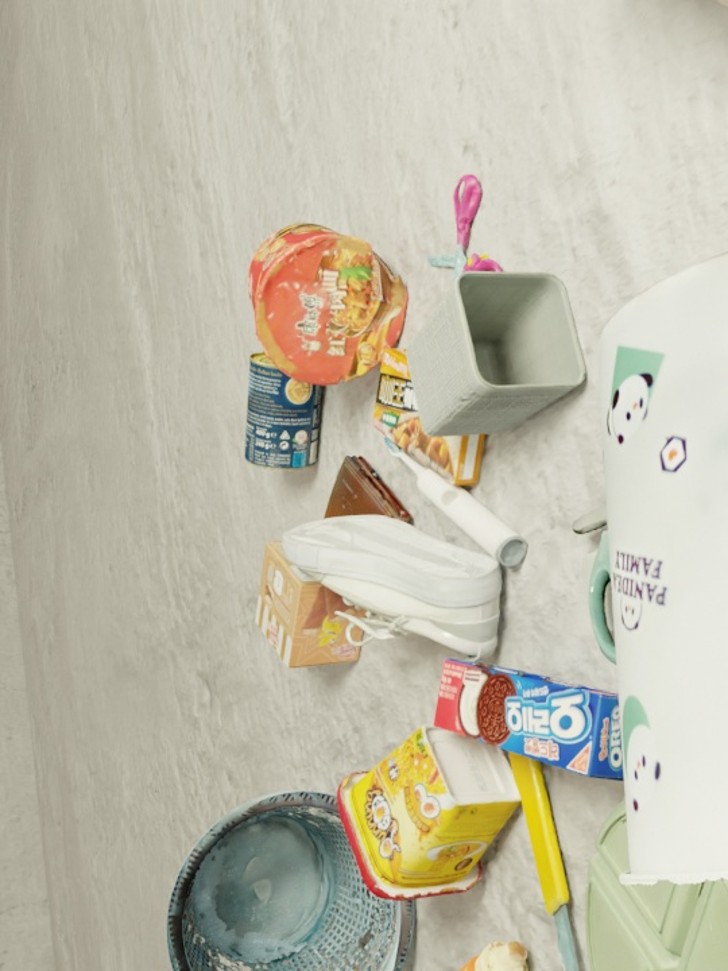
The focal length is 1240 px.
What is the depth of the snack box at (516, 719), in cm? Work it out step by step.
Endpoints: (437, 695), (621, 740)
Real size ≈ 13.7 cm
Size in pixels = √((621 - 437)² + (740 - 695)²) = 189 px
Depth = focal length × real size / size in pixels = 1240 × 13.7 / 189 = 89.9 cm
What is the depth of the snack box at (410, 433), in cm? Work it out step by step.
Endpoints: (378, 377), (478, 481)
Real size ≈ 12.3 cm
Size in pixels = √((478 - 378)² + (481 - 377)²) = 144 px
Depth = focal length × real size / size in pixels = 1240 × 12.3 / 144 = 105.9 cm
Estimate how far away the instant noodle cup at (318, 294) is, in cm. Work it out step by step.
Endpoints: (320, 225), (320, 386)
Real size ≈ 14.7 cm
Size in pixels = 386 - 225 = 161 px
Depth = focal length × real size / size in pixels = 1240 × 14.7 / 161 = 113.2 cm
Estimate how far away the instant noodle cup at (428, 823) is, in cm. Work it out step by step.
Endpoints: (336, 802), (520, 802)
Real size ≈ 14.9 cm
Size in pixels = 520 - 336 = 184 px
Depth = focal length × real size / size in pixels = 1240 × 14.9 / 184 = 100.4 cm
